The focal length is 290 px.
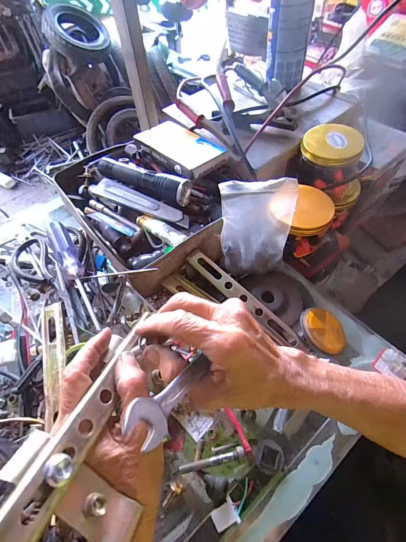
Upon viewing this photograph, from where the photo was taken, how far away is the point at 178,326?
20.5cm

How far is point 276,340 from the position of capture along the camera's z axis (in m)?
0.321

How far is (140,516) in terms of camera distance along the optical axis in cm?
19.3

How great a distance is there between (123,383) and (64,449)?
5.1 centimetres

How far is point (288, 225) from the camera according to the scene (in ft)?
1.172

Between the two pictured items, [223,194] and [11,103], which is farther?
[11,103]

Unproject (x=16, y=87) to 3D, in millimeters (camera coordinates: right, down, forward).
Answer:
(-1321, -1300, 2050)

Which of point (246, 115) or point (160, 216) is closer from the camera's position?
point (160, 216)

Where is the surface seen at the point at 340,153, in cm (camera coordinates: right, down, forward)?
(19.3, -16.5, 40.4)

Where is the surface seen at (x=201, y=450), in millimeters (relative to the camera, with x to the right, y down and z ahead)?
(-2, 173, 280)

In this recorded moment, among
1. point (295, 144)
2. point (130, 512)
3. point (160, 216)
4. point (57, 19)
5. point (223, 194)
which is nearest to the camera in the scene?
point (130, 512)

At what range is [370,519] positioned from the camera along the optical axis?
1.626 feet

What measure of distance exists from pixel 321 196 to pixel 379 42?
52.9 centimetres

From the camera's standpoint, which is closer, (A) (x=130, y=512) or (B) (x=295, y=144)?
(A) (x=130, y=512)

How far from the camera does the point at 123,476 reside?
0.192 m

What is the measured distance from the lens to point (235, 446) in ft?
0.918

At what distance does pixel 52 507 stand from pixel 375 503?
1.866 ft

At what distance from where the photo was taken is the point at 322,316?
1.091 feet

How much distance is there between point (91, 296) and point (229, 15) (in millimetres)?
2527

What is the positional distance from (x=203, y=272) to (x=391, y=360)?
0.234 metres

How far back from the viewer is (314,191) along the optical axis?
0.385 metres

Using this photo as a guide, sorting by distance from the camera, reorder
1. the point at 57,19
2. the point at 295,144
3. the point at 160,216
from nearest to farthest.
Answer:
the point at 160,216 → the point at 295,144 → the point at 57,19

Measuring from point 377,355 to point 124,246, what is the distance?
334 mm
